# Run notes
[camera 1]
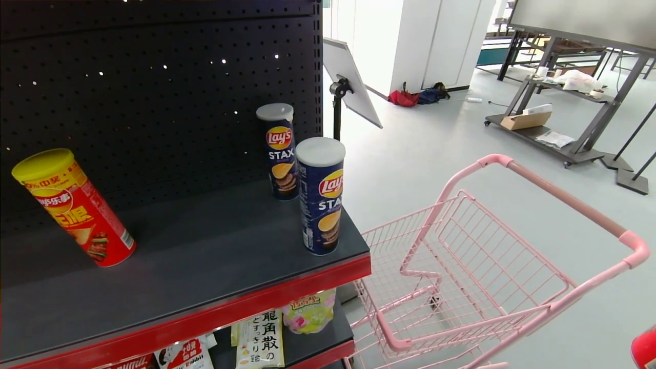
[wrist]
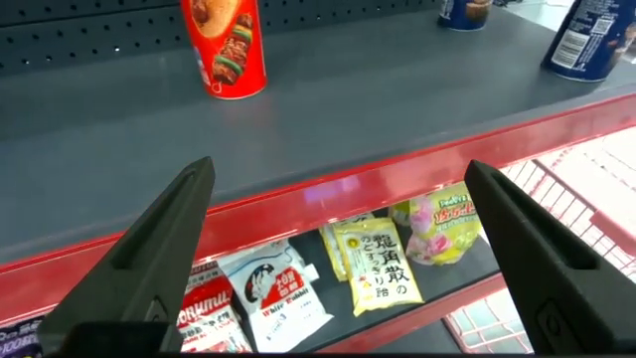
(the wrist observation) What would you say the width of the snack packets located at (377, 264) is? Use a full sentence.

The snack packets located at (377, 264) has a width of 12.2 cm.

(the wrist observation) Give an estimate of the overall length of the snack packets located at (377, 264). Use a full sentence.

The longest measurement of the snack packets located at (377, 264) is around 18.4 cm.

